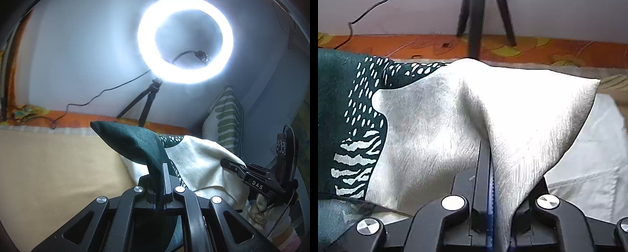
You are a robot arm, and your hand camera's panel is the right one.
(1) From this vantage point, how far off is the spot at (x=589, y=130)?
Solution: 10.7 in
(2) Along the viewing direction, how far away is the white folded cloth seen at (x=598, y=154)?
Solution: 9.8 in
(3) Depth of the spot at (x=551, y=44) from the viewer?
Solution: 18.1 in
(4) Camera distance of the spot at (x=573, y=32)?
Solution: 18.4 in
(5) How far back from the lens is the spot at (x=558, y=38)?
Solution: 18.6 in
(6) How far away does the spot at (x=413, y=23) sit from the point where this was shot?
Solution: 18.4 in
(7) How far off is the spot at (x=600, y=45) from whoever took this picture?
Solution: 18.2 in
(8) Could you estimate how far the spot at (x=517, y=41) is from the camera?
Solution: 18.1 in
